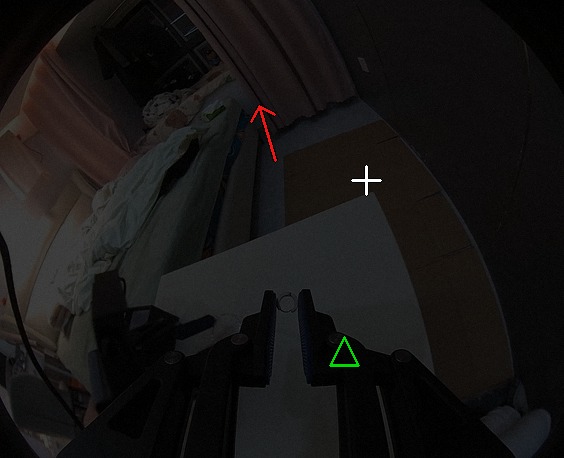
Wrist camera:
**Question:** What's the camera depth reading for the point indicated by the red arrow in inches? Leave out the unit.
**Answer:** 50.1

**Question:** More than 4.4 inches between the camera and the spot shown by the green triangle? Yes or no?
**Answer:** No

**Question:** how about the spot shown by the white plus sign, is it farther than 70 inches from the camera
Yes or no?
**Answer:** No

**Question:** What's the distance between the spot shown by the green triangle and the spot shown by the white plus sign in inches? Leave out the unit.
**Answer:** 36.1

